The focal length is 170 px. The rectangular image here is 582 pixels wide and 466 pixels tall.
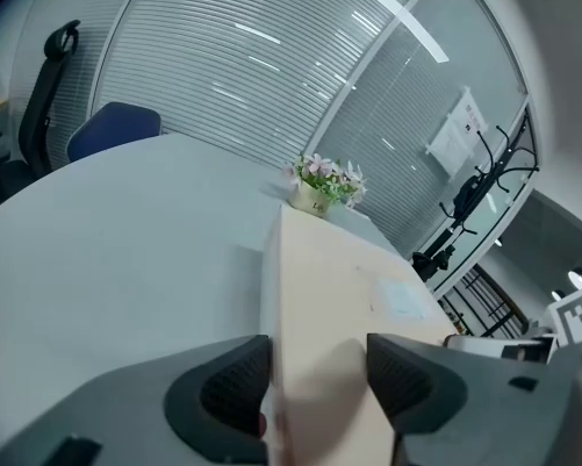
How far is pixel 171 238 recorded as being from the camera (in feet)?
0.693

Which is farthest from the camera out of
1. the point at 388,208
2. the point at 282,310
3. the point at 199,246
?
the point at 388,208

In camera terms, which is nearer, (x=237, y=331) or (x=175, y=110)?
(x=237, y=331)

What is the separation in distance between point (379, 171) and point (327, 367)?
91.3 cm

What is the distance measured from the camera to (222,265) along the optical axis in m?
0.217

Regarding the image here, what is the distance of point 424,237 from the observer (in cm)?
104.4

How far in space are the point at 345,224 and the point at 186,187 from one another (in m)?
0.472

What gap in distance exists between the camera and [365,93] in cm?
59.1

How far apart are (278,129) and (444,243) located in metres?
0.970

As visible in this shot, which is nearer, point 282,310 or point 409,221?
point 282,310

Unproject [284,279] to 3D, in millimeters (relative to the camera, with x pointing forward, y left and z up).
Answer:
(109, 5, -30)

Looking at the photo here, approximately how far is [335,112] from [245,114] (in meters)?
0.355

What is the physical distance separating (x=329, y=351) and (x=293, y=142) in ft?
2.509

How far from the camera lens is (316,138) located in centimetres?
68.5

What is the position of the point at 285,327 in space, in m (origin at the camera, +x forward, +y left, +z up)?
(0.091, 0.004, -0.053)

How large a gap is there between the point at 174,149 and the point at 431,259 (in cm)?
115.3

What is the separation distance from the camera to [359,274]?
132 millimetres

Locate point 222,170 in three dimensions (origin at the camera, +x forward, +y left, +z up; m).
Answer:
(0.485, 0.199, 0.181)

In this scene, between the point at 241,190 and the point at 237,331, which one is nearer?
the point at 237,331

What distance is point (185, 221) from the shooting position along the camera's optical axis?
25.0 cm

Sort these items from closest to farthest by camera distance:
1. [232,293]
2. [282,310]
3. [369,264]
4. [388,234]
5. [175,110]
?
1. [282,310]
2. [369,264]
3. [232,293]
4. [175,110]
5. [388,234]

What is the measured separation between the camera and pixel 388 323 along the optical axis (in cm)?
10.7

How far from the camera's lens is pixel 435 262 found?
68.4 cm
